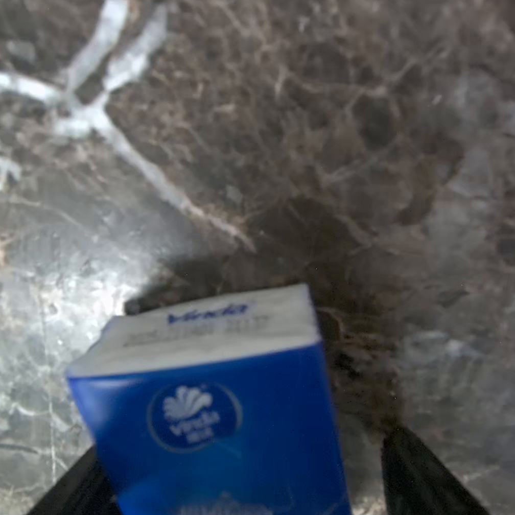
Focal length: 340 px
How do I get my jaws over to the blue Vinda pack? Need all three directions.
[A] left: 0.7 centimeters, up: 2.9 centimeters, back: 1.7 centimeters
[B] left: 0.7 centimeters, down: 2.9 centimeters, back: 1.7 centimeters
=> [A]
